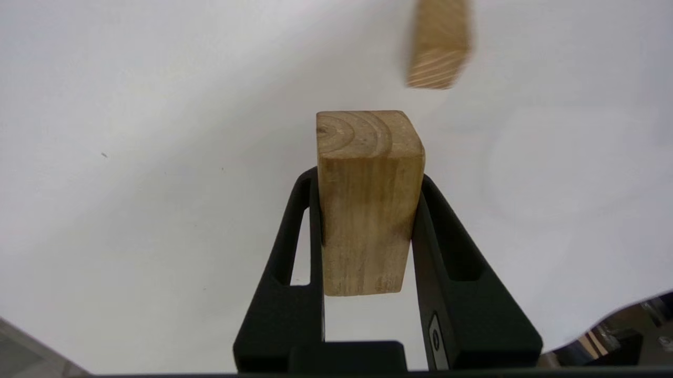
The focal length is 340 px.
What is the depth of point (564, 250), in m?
0.25
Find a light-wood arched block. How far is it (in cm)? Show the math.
Location: (367, 193)
Endpoints: (319, 204), (418, 201)
Span in pixels = √((418 - 319)² + (204 - 201)²) = 99 px
Real span ≈ 2.9 cm
Depth = focal length × real span / span in pixels = 340 × 2.9 / 99 = 10.0 cm
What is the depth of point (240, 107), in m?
0.20
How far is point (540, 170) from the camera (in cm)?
21.7
